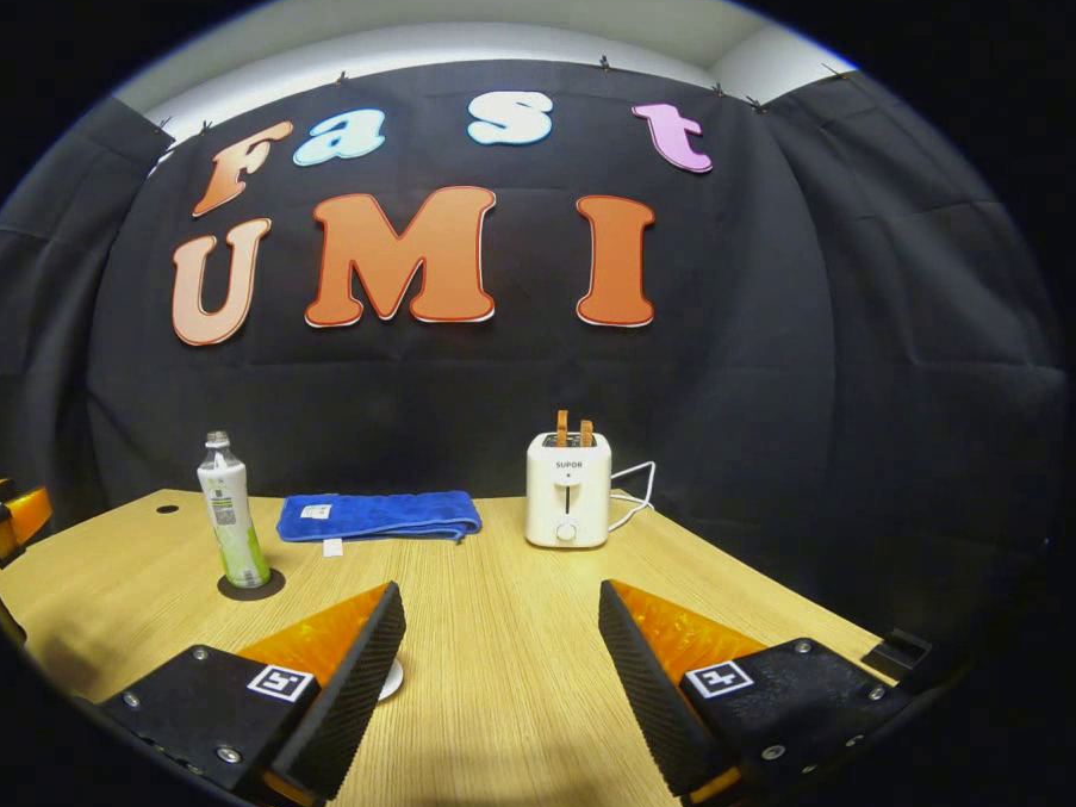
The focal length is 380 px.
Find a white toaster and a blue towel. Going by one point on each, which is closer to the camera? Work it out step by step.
White toaster: pixel (565, 473), depth ~ 54.6 cm
Blue towel: pixel (427, 515), depth ~ 64.1 cm
Depths: 54.6 < 64.1
Closer: white toaster
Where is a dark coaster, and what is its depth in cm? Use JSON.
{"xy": [231, 589], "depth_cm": 35.5}
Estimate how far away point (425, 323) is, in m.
0.721
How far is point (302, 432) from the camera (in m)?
0.732
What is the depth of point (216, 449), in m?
0.339
